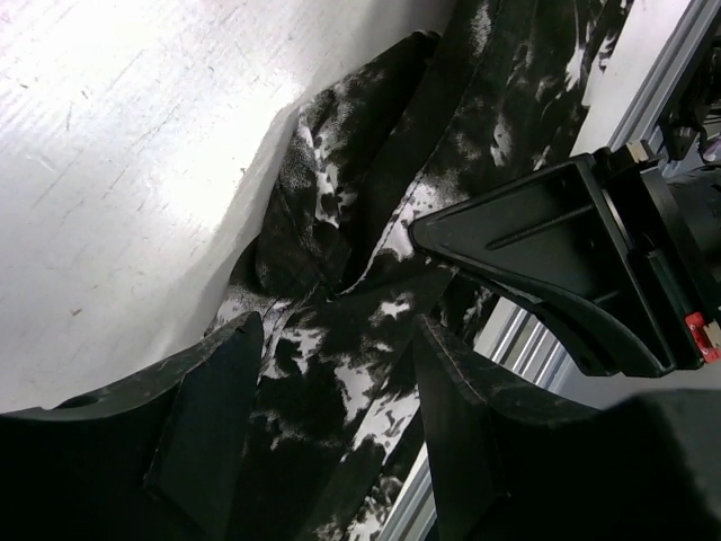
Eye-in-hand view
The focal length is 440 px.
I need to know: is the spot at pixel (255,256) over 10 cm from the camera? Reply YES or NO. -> YES.
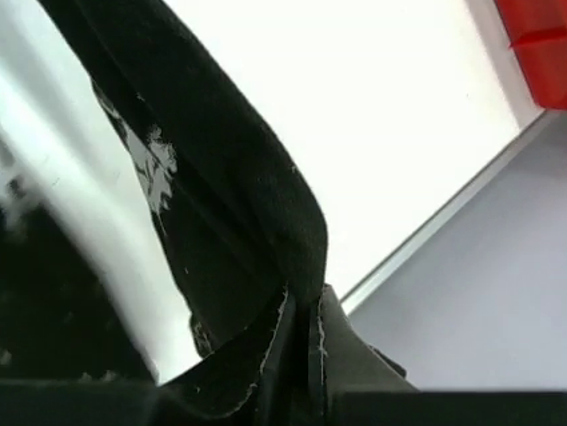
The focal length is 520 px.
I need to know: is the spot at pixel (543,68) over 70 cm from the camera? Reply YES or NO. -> NO.
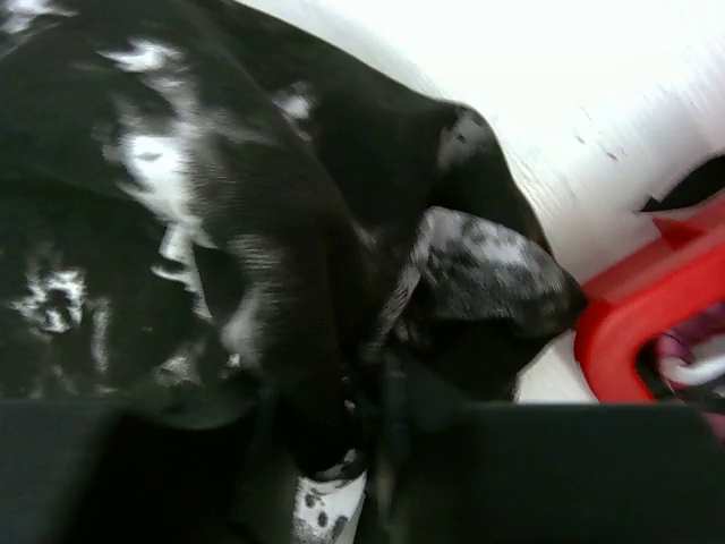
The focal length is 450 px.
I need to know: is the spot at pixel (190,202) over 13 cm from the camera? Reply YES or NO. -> NO.
